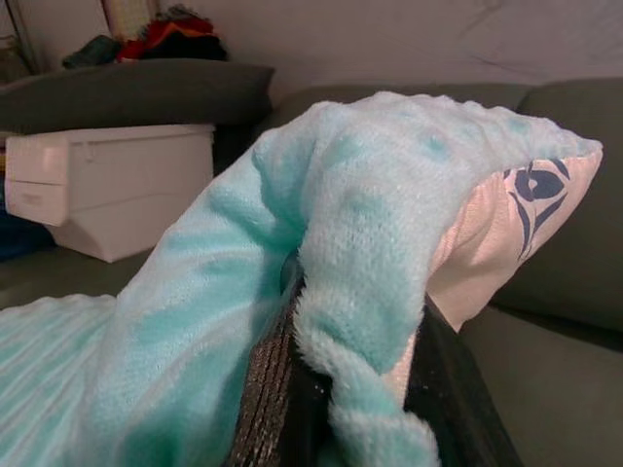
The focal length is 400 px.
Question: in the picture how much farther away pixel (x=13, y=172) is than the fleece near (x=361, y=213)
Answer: approx. 86.3 centimetres

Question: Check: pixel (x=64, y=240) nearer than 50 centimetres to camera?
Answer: no

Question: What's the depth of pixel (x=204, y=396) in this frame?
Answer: approx. 8.4 centimetres

